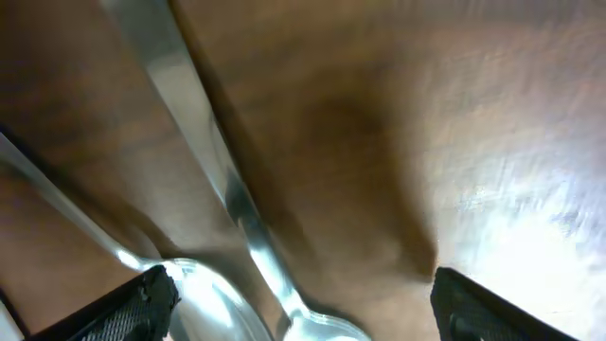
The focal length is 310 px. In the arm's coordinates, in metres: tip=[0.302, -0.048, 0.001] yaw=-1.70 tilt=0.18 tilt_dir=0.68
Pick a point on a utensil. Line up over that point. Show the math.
Utensil: pixel (142, 15)
Going straight down, the gripper lands at: (304, 259)
Offset right in the picture ~ -0.048 m
Offset up in the picture ~ 0.077 m
Picture right, in the arm's axes = (cos(yaw), sin(yaw)) = (cos(-1.70), sin(-1.70)) = (-0.129, -0.992)
Picture up, in the arm's axes = (-sin(yaw), cos(yaw)) = (0.992, -0.129)
Move = offset right * picture right + offset up * picture up = -0.048 * (-0.129, -0.992) + 0.077 * (0.992, -0.129) = (0.083, 0.038) m
New position = tip + move = (0.302, -0.048) + (0.083, 0.038) = (0.385, -0.010) m
Length of the move = sqrt(0.083**2 + 0.038**2) = 0.091 m
Lined up before the move (within 0.02 m)? 0.091 >= 0.02, so no
